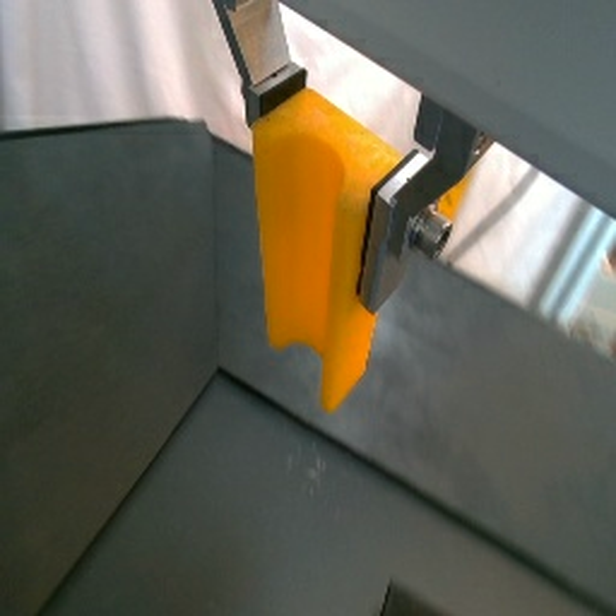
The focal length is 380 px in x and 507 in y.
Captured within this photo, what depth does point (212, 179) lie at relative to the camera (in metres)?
0.476

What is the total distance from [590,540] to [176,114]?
0.649 meters

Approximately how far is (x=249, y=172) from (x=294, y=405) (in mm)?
228

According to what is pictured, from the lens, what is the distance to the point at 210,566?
281 millimetres

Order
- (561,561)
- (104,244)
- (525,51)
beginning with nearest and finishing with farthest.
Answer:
(525,51) < (104,244) < (561,561)

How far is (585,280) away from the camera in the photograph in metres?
0.485

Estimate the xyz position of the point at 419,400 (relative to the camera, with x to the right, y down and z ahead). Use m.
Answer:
(0.132, 0.075, 0.418)

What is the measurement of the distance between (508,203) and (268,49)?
485 mm

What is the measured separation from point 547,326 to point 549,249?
0.109 m

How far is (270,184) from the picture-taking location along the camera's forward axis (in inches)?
5.55

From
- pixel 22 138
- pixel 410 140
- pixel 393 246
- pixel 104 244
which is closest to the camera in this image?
pixel 393 246

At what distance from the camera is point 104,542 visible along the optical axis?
26.7 cm

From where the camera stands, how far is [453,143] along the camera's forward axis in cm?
9.3

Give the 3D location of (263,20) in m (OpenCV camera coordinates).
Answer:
(-0.012, -0.070, 0.120)

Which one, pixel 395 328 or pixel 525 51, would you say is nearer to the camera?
pixel 525 51

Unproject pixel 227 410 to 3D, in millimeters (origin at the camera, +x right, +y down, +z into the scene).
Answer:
(-77, 78, 394)

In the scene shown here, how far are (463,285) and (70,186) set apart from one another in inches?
16.22

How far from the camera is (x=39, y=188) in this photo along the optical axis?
26.8 centimetres

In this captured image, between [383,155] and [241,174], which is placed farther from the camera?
[241,174]

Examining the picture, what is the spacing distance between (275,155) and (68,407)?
21.7 cm

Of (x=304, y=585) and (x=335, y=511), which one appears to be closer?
(x=304, y=585)

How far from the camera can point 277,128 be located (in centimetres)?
13.0

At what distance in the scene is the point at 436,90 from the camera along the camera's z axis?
0.238 ft
